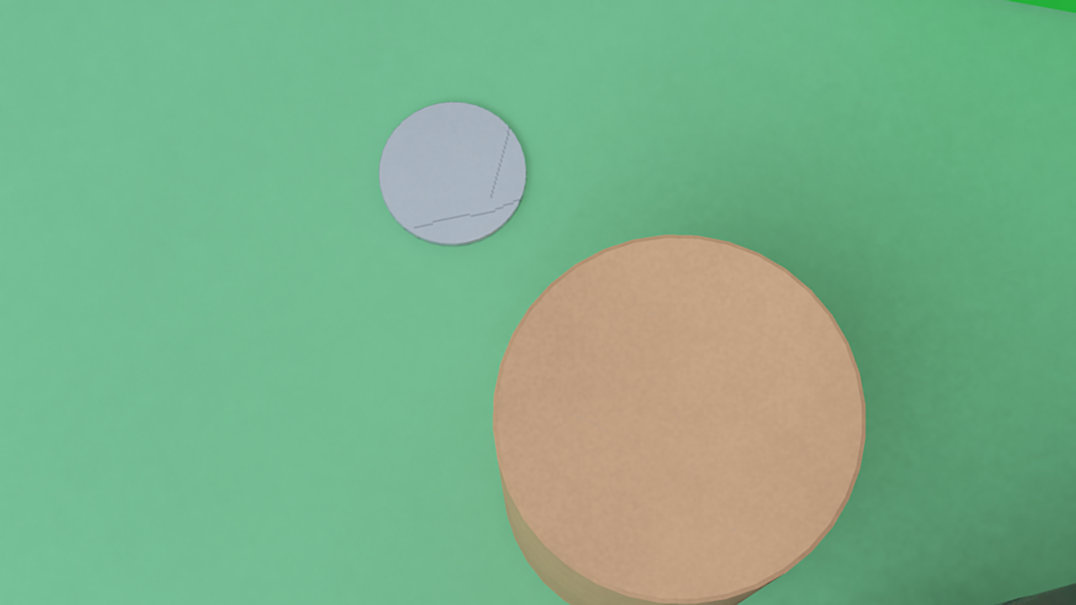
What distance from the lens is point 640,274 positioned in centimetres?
27.3

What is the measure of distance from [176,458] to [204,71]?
0.07 m

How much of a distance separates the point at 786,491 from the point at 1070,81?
0.12 metres

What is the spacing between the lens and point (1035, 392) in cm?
34.1

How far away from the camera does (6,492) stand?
1.109 ft

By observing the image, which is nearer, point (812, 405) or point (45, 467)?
point (812, 405)

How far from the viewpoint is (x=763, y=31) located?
0.35 meters

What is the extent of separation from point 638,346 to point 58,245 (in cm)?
12.1

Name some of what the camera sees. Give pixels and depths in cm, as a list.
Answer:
- cylinder (675, 424): 26.9 cm

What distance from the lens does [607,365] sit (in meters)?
0.27

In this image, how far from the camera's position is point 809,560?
0.34 m

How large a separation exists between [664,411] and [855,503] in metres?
0.08

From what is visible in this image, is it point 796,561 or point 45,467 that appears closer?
point 796,561

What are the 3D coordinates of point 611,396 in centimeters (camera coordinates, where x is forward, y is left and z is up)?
(27.0, -1.0, -1.2)

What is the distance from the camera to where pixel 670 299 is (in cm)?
27.2

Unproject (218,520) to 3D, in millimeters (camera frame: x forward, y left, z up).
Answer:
(337, 52, -36)

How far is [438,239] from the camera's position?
1.130ft
